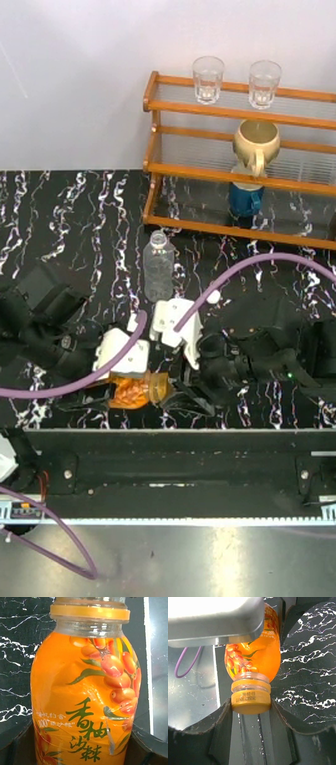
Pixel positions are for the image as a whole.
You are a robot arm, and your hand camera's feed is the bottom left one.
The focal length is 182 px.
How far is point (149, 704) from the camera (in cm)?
41.5
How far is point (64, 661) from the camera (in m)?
0.082
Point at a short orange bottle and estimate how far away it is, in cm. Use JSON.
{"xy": [87, 701], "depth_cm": 8.5}
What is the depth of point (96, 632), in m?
0.081
